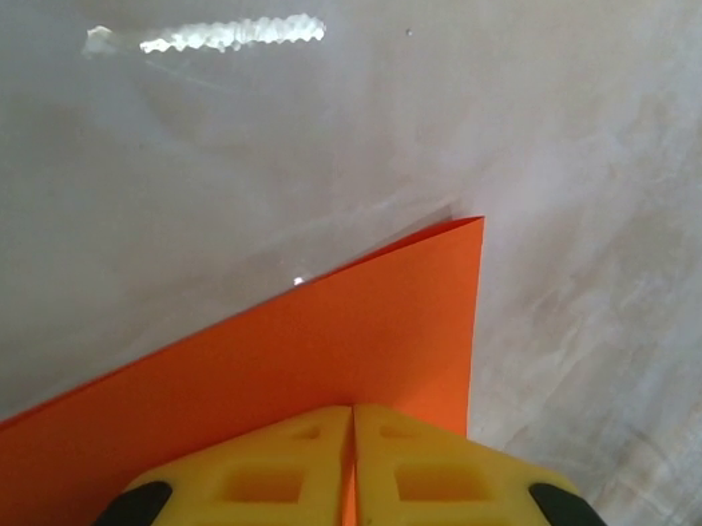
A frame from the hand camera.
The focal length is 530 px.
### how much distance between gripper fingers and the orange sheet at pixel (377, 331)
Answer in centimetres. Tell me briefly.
The distance from the fingertips to the orange sheet at pixel (377, 331) is 2.0 cm.

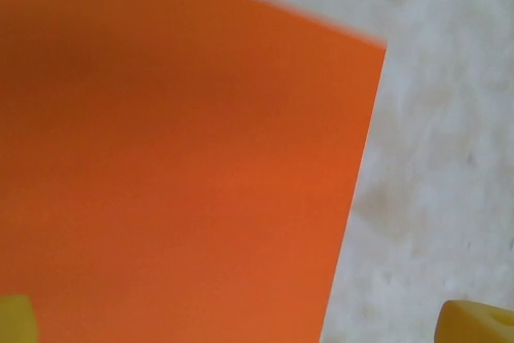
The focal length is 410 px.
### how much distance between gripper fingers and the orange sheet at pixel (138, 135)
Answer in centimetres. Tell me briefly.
The distance from the fingertips to the orange sheet at pixel (138, 135) is 8.7 cm.

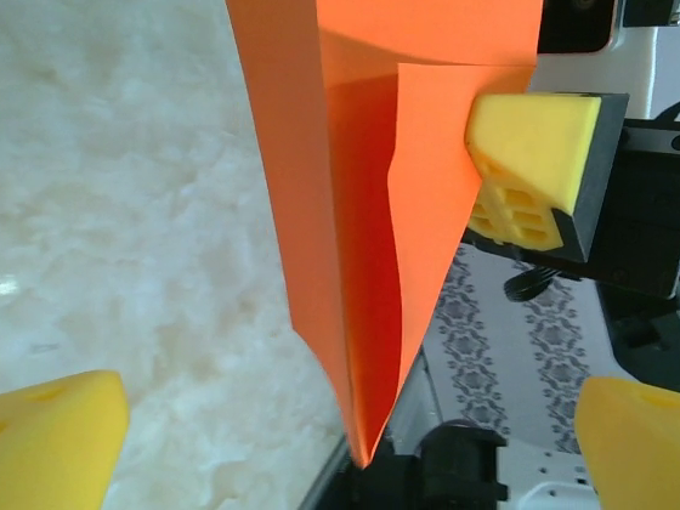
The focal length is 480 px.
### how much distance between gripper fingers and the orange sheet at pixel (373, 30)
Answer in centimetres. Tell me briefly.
The distance from the fingertips to the orange sheet at pixel (373, 30) is 7.3 cm.

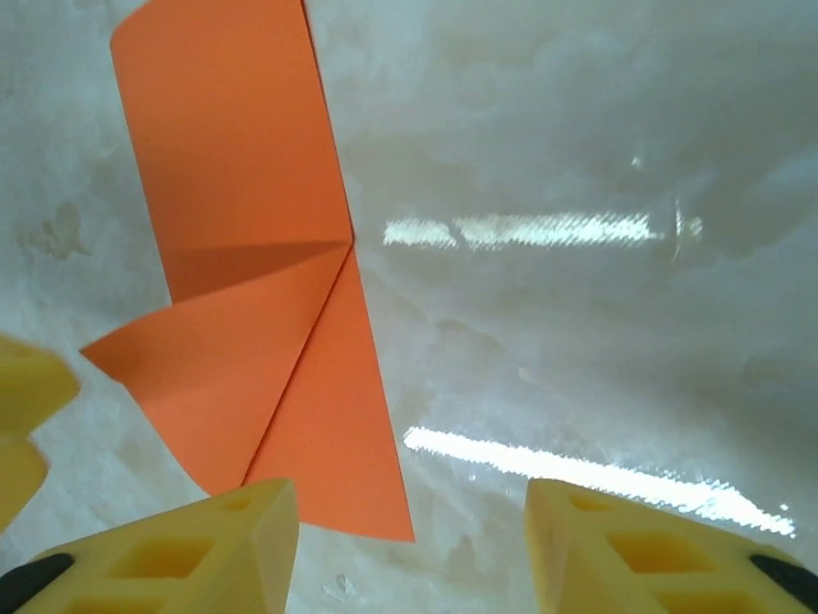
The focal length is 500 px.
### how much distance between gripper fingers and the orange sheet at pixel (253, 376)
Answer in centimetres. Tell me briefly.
The distance from the fingertips to the orange sheet at pixel (253, 376) is 10.6 cm.

